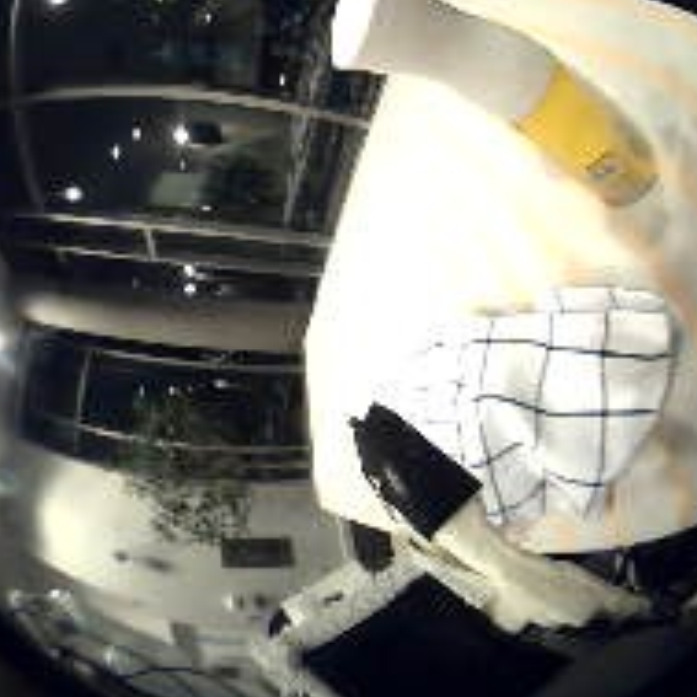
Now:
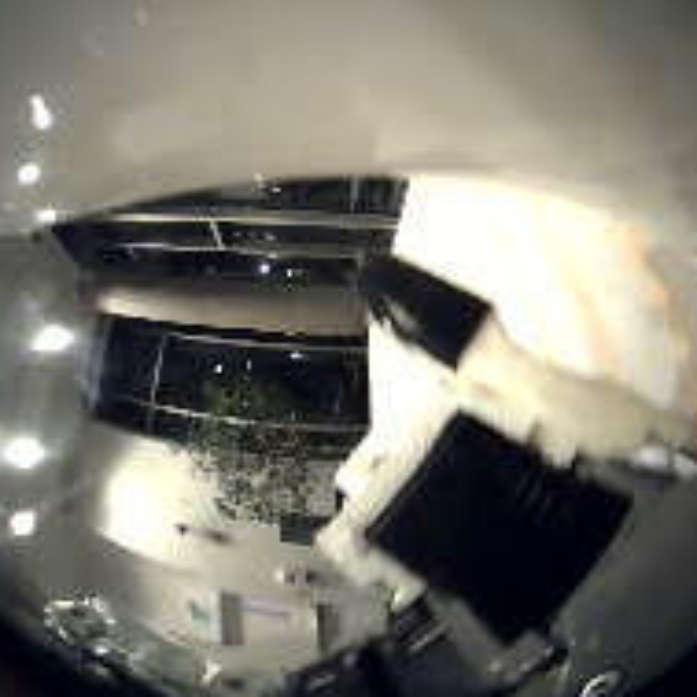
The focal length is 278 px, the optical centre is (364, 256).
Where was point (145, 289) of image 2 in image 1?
[72, 297]
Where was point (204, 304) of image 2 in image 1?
[133, 316]
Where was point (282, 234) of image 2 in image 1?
[217, 246]
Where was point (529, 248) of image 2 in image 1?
[452, 217]
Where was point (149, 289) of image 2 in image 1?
[76, 298]
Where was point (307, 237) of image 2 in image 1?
[243, 252]
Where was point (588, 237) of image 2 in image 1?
[490, 199]
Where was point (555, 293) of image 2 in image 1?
[471, 240]
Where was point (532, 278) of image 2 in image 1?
[456, 236]
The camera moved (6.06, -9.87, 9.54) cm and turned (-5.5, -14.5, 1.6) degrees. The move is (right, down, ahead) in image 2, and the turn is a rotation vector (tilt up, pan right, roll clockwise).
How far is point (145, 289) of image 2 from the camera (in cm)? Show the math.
Same point in image 1: (72, 297)
Lens distortion: too large to triangulate
Depth by eye ≈ 262.2 cm
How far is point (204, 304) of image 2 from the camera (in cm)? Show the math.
Same point in image 1: (133, 316)
Lens distortion: too large to triangulate
Depth by eye ≈ 268.4 cm
